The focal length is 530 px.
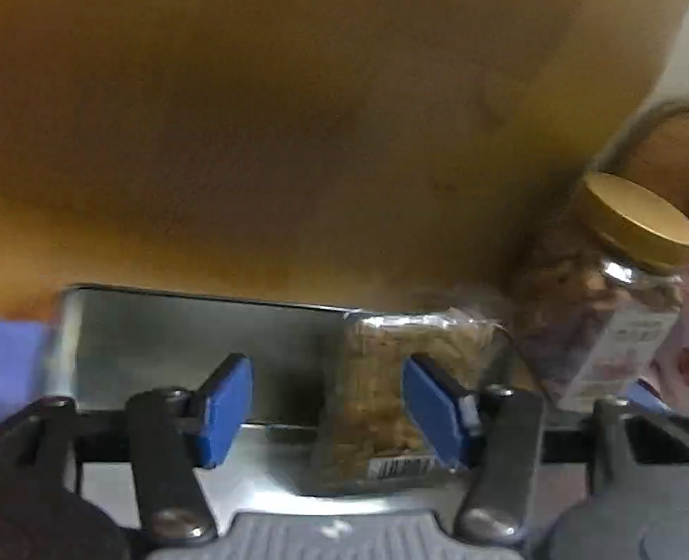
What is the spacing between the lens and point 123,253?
0.881 feet

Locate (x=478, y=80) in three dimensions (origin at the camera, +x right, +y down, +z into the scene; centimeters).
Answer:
(6.9, -10.2, 25.0)

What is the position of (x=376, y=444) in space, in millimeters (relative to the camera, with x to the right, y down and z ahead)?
(13, 66, 204)

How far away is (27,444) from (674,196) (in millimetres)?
429

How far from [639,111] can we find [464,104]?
0.483ft

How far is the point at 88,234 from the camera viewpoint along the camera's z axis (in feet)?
0.84

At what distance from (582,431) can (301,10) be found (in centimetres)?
19.5

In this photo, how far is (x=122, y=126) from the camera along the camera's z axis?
222mm

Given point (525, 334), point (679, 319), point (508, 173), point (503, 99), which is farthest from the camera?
point (679, 319)

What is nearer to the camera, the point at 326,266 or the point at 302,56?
the point at 302,56

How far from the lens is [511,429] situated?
0.09m

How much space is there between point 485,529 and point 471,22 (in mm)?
228

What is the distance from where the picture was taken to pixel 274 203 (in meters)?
0.28

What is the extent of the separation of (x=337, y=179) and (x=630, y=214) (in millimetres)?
173

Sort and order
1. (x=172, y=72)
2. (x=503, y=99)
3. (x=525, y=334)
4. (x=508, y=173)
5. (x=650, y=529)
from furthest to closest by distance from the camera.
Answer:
(x=525, y=334) → (x=508, y=173) → (x=503, y=99) → (x=172, y=72) → (x=650, y=529)

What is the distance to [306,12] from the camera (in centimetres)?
20.6

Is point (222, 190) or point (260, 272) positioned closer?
point (222, 190)

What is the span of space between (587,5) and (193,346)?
255 millimetres

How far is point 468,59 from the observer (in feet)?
0.79

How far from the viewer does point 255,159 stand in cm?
25.5

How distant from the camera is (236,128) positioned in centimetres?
24.0

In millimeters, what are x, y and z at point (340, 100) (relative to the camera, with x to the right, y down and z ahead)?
(-2, -86, 242)

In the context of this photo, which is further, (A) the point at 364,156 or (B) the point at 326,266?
(B) the point at 326,266
